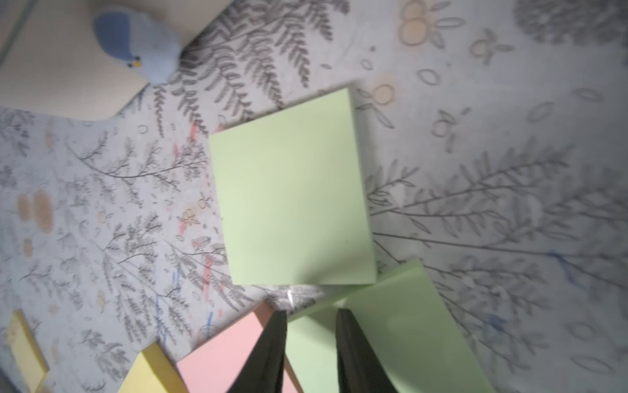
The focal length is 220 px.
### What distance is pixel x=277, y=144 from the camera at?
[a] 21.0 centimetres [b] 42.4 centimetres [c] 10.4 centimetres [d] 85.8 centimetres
c

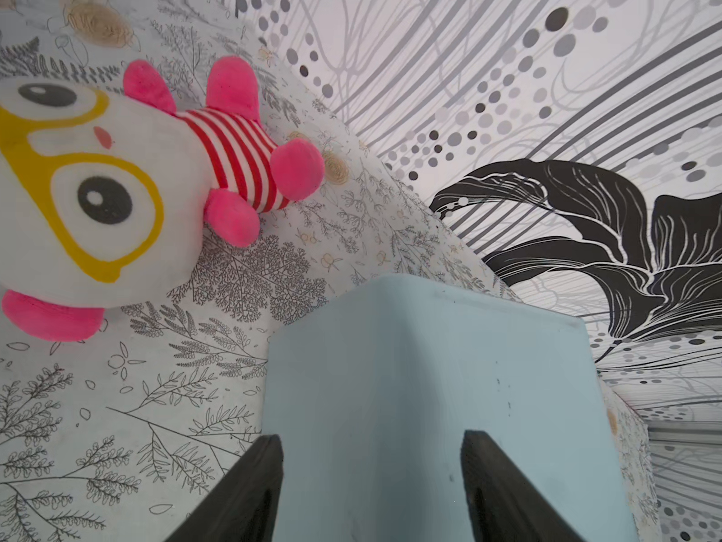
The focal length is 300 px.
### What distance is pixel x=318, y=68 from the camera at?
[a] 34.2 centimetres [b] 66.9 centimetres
a

